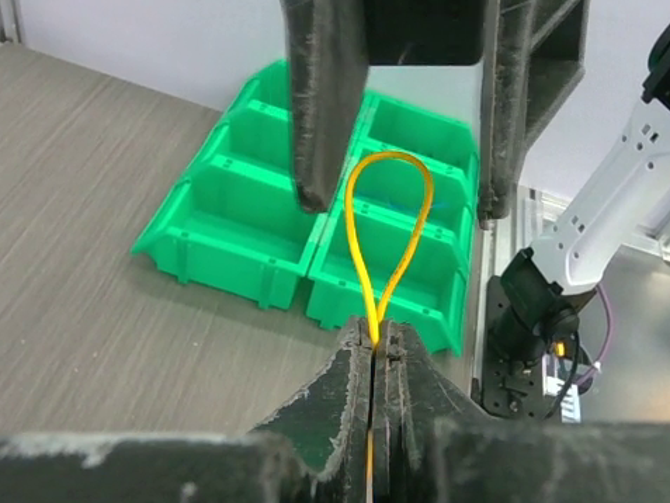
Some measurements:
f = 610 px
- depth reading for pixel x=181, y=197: 689 mm
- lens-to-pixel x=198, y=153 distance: 756 mm
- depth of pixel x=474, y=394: 652 mm
